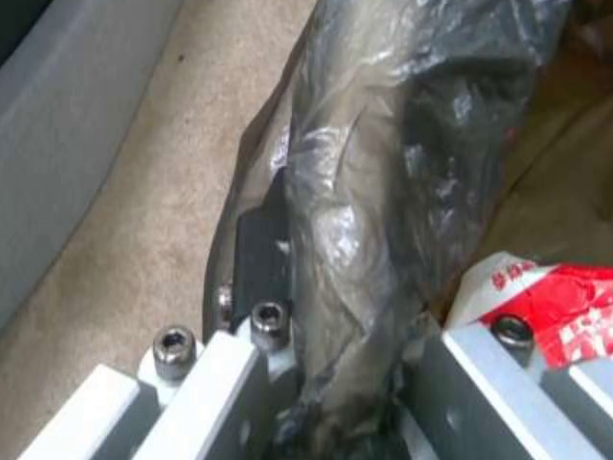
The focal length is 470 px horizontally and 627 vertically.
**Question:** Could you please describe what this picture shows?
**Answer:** The picture shows metal gripper fingers with bolts at the bottom edge, reaching towards crinkled dark translucent plastic, with a red and white wrapper on the right and a beige surface and a grey panel on the left.

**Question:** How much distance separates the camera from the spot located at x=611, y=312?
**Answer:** approx. 23.8 centimetres

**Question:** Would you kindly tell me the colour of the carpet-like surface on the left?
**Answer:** It is a beige or light brown colour.

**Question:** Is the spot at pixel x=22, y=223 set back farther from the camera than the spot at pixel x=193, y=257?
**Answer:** no

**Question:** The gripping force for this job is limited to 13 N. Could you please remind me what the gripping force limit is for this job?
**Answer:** The gripping force limit is 13 N.

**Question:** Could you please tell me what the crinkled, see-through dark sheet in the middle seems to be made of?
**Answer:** It seems to be made of thin, translucent plastic.

